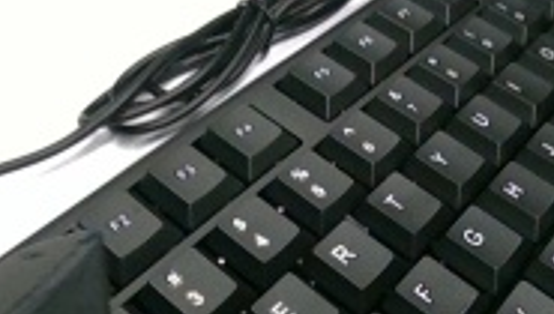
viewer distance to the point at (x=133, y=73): 19.8cm
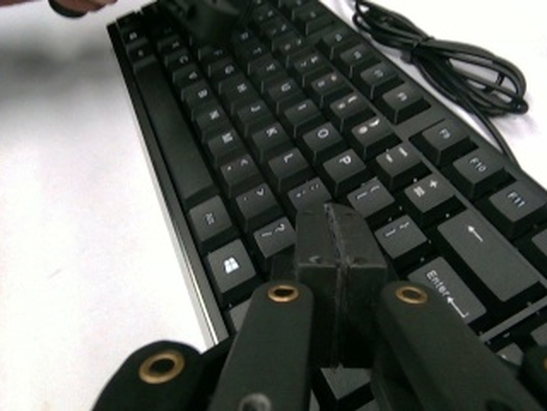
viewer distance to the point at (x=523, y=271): 11.2cm
